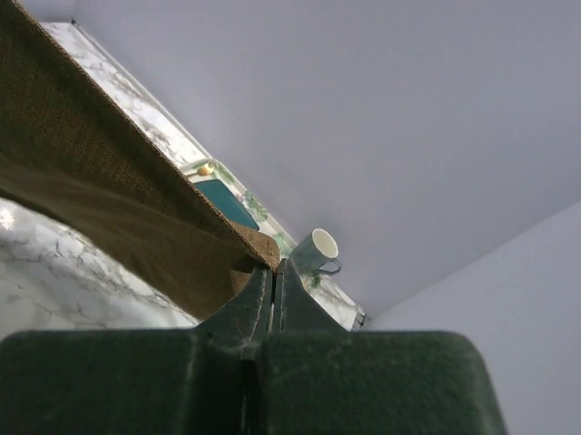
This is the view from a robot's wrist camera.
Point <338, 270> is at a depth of 908 millimetres.
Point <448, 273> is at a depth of 859 millimetres.
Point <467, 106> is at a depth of 694 millimetres.
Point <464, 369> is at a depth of 31 millimetres.
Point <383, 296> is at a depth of 969 millimetres.
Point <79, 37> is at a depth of 932 millimetres.
